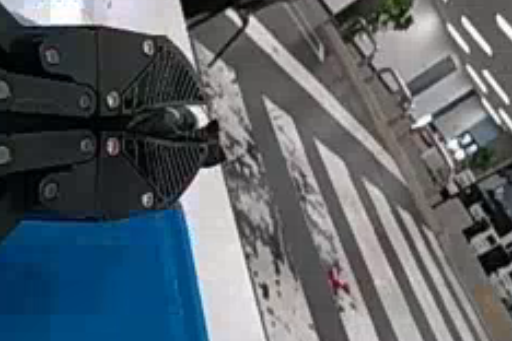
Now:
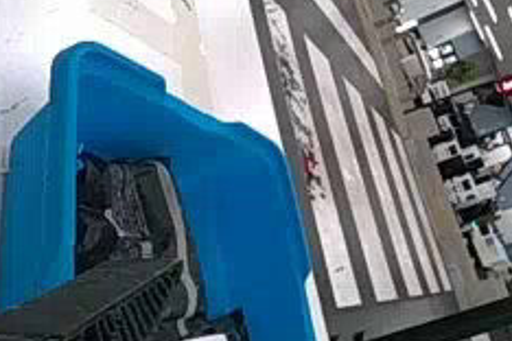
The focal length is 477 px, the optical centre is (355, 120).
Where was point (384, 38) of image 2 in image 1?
[399, 135]
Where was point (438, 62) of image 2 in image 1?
[459, 153]
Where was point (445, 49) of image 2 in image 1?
[464, 139]
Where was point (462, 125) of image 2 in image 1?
[496, 212]
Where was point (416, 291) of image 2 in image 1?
out of view
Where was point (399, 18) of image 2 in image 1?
[411, 114]
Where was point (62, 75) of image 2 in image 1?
out of view
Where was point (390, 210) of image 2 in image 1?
[434, 315]
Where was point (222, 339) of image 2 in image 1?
out of view
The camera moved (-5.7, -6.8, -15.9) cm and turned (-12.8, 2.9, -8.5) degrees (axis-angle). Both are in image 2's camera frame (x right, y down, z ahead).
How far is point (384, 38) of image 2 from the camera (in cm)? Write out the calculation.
In image 1: (399, 135)
Lens distortion: small
Corrected for the turn = (399, 135) rotated by (12.8, -2.9, 8.5) degrees = (381, 32)
Parallax in y = 32 - 38 = -6 px, too small to triangulate
Depth ≈ 826.7 cm
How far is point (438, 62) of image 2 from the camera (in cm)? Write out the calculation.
In image 1: (459, 153)
Lens distortion: small
Corrected for the turn = (459, 153) rotated by (12.8, -2.9, 8.5) degrees = (436, 60)
Parallax in x = 436 - 438 = -2 px, too small to triangulate
Depth ≈ 889.3 cm
